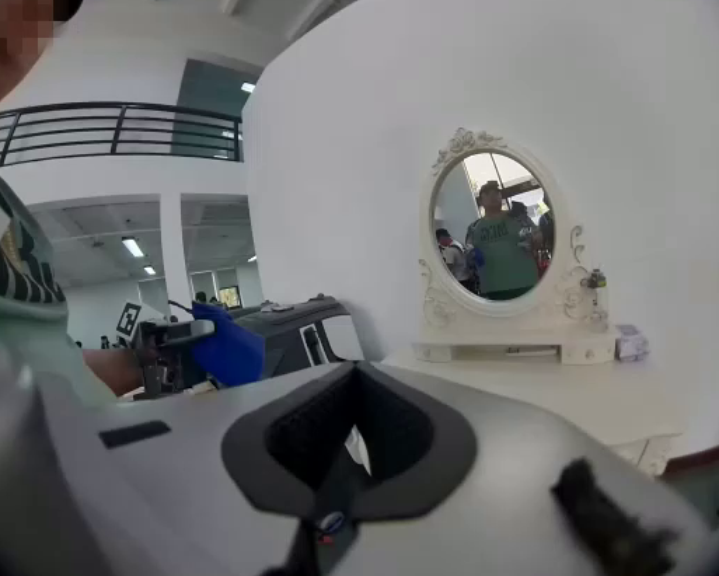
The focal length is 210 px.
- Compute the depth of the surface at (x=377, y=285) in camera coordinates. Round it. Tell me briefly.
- 112 cm or so.
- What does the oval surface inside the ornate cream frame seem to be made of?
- Mirrored glass
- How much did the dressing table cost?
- I can't tell from the photo what the dressing table cost.
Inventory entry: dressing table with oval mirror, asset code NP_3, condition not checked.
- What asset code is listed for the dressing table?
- The asset code listed for the dressing table is NP_3.
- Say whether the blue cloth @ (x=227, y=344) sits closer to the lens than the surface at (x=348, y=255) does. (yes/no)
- yes
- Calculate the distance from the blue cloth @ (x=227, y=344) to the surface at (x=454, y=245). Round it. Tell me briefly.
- Looks like 83 cm.
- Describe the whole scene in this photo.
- A cream dressing table with an ornate oval mirror stands against a white wall, and people are reflected in the mirror. On the left, a person in a green top is beside a gripper-like device and a bright blue item, with a black-railed upper level behind. Grey and black parts of the equipment fill the foreground.
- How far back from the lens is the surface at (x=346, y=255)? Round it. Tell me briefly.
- About 125 cm.
